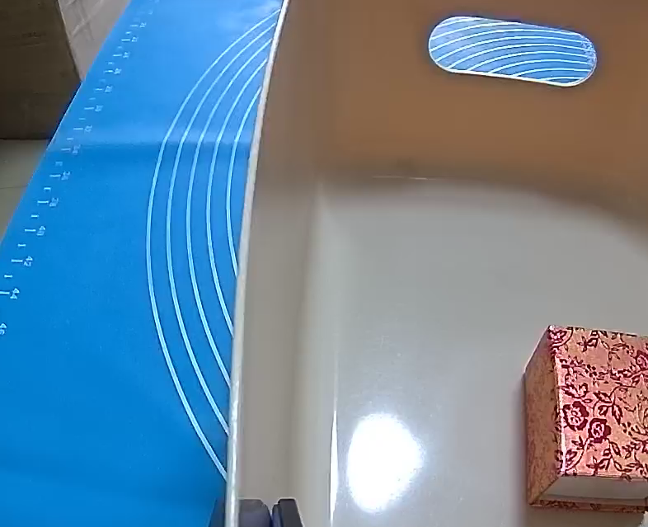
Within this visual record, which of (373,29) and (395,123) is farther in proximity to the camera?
(395,123)

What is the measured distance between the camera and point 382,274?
10.58 inches

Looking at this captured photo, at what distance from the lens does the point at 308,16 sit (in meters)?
0.221

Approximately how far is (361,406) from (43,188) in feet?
0.655

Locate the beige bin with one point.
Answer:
(257, 288)

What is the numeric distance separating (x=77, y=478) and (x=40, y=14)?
0.819m

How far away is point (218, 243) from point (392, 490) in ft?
0.446

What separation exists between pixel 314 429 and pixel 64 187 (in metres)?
0.185

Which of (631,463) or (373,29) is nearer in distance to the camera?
(631,463)

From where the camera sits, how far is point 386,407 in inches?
9.05

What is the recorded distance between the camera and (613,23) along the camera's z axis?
244 millimetres

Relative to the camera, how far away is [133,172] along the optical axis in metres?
0.307

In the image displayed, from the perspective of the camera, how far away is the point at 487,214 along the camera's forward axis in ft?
0.956

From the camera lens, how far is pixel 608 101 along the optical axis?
0.888 feet

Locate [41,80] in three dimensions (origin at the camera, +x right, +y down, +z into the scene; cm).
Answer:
(-44.9, -31.7, 90.8)

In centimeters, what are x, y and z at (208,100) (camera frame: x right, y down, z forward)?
(-6.4, -9.6, 34.5)

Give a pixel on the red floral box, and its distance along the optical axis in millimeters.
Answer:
[598, 417], 191 millimeters

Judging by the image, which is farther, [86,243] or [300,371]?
[86,243]

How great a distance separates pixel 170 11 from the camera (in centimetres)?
41.3
